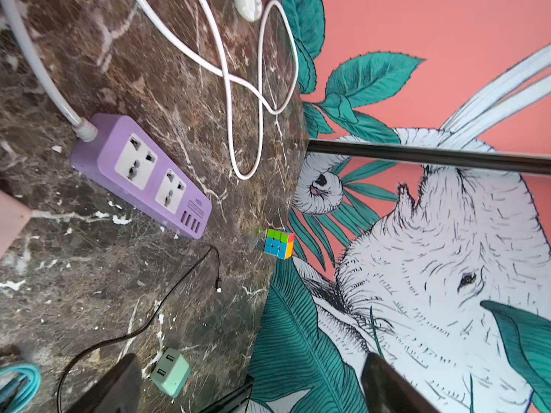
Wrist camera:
Is it a move to the right to line the TCP up with the purple power strip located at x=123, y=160? -> No.
Distance the end effector must still advance to draw level with the purple power strip? -> 0.139 meters.
